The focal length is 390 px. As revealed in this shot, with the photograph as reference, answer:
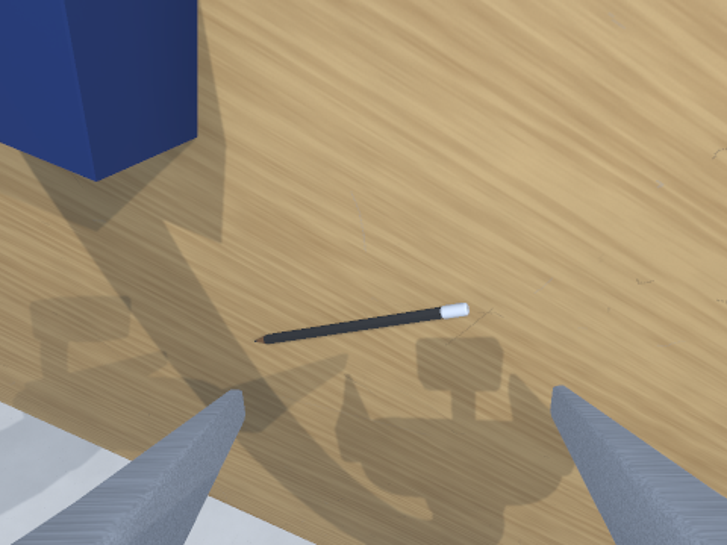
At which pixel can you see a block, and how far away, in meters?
(65, 76), 0.126 meters

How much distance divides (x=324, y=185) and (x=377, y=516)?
340mm

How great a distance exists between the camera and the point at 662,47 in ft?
0.388

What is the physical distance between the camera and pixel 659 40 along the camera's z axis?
11.8cm

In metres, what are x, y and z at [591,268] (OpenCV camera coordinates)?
(0.106, -0.002, 0.169)

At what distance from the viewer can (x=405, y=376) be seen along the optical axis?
0.248 meters

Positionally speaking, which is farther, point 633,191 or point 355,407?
point 355,407

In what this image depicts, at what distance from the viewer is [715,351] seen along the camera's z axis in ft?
0.567

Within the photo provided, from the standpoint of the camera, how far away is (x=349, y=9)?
142mm

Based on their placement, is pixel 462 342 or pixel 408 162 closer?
pixel 408 162

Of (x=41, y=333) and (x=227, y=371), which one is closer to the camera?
(x=227, y=371)

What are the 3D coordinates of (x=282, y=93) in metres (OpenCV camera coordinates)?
(-0.033, -0.076, 0.167)

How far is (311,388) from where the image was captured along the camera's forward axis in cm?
28.4

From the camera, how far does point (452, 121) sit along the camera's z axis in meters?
0.152

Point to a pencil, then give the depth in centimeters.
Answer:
(368, 323), 22.2 centimeters

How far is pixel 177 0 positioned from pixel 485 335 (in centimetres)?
20.0

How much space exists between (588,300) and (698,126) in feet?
0.277

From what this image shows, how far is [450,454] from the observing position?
0.933 ft

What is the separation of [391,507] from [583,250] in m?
0.309
